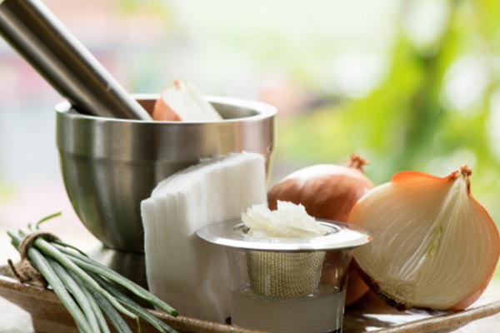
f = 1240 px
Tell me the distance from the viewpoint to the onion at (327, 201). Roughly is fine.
Around 65 centimetres.
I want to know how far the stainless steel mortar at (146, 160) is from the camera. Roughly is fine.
Around 62 centimetres.
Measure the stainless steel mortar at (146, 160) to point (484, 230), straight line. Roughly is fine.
Around 17 centimetres.
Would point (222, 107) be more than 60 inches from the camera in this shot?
No.
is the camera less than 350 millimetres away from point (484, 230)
No.
